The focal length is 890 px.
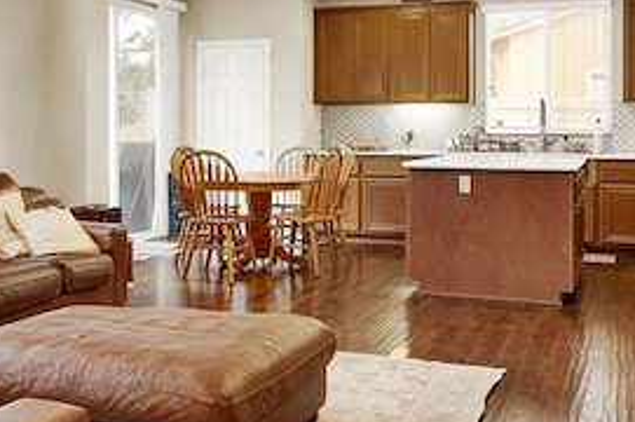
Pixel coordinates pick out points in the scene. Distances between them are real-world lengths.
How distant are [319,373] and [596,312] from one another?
2.97 m

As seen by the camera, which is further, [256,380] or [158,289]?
[158,289]

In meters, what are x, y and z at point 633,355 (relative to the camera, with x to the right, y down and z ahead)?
(1.52, 0.70, 4.58)

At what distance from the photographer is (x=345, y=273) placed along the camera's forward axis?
277 inches

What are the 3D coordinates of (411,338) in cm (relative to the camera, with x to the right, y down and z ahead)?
(48, 67, 479)

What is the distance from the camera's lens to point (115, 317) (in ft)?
10.2

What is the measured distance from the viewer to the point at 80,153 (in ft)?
20.3

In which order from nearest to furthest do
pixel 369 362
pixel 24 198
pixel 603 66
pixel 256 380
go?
pixel 256 380, pixel 369 362, pixel 24 198, pixel 603 66

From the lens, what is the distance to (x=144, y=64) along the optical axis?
8765mm

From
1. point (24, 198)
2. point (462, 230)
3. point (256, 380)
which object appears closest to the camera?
point (256, 380)

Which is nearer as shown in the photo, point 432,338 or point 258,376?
point 258,376

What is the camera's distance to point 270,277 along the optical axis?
6684mm

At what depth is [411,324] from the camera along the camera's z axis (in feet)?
16.9

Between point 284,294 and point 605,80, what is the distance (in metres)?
4.39

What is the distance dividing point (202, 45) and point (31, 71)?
3371mm

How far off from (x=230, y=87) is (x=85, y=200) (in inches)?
132

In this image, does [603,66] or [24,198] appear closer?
[24,198]

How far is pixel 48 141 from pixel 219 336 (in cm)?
388

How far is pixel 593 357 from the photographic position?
451cm

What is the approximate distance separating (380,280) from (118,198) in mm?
2973

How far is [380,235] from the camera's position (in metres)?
8.98

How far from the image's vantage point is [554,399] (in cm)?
378

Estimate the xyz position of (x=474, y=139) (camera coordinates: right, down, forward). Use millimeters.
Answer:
(1516, -707, 9035)
